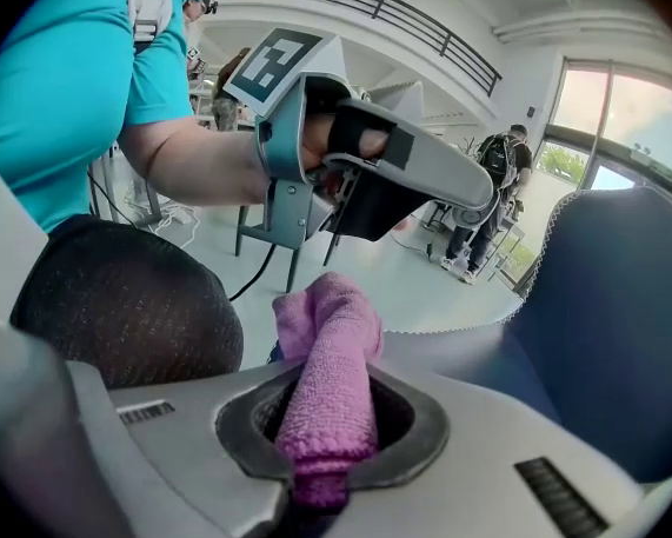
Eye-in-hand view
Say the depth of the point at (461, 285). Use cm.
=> 143.8 centimeters
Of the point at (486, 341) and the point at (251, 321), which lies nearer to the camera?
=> the point at (486, 341)
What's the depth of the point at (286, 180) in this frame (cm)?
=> 11.2 centimeters
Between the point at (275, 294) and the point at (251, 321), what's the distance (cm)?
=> 16.2 centimeters
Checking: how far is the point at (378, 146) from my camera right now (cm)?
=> 9.0 centimeters
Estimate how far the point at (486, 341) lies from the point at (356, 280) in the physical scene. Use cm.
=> 78.0 centimeters
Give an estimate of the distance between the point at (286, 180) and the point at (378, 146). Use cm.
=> 6.3 centimeters
